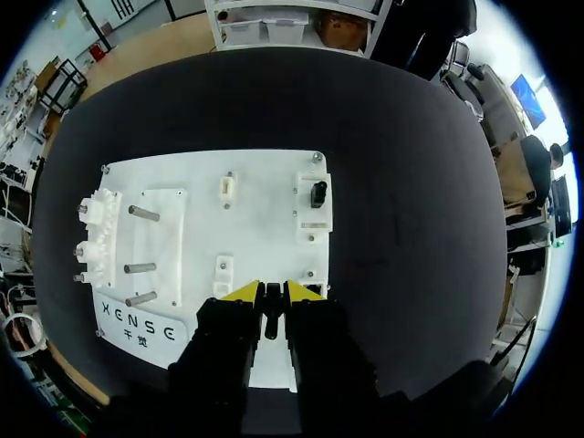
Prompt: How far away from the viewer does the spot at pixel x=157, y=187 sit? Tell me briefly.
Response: Estimated at 0.179 meters.

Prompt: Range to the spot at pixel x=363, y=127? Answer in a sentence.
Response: That's 0.207 meters.

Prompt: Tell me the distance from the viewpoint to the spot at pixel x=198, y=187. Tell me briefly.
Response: Somewhere near 0.180 meters.

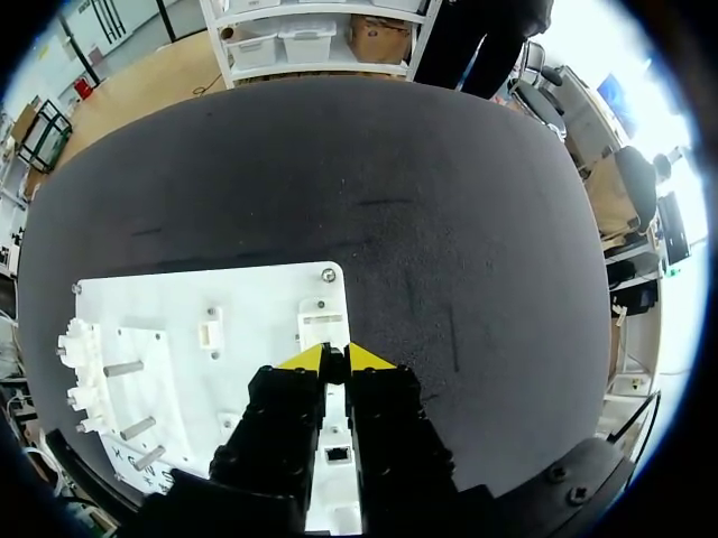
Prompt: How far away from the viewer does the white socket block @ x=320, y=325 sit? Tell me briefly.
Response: Estimated at 0.132 meters.

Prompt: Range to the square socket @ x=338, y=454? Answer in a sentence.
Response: That's 0.116 meters.

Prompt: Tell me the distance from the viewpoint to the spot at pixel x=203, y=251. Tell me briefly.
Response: Somewhere near 0.161 meters.

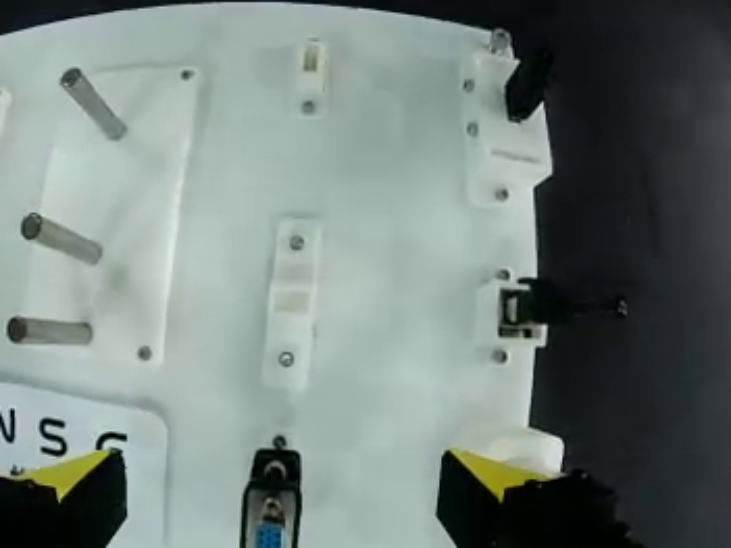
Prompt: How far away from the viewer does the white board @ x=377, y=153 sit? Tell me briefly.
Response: Estimated at 0.166 meters.

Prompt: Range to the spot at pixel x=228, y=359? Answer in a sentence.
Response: That's 0.146 meters.

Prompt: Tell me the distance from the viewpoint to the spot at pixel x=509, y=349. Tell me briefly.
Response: Somewhere near 0.158 meters.

